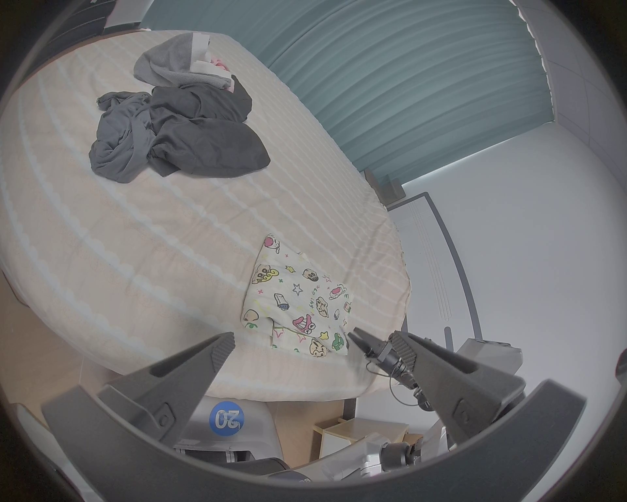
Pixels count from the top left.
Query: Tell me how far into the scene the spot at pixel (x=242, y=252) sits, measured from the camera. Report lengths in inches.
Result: 12.2 inches
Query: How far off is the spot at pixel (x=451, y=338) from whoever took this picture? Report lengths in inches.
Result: 27.6 inches
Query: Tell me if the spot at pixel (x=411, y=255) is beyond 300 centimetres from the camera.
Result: no
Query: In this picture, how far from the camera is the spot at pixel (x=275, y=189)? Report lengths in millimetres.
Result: 442 millimetres
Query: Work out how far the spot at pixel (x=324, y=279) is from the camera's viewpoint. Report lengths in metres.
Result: 0.409 metres
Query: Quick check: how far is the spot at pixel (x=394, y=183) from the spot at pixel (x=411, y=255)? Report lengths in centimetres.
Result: 90.4 centimetres
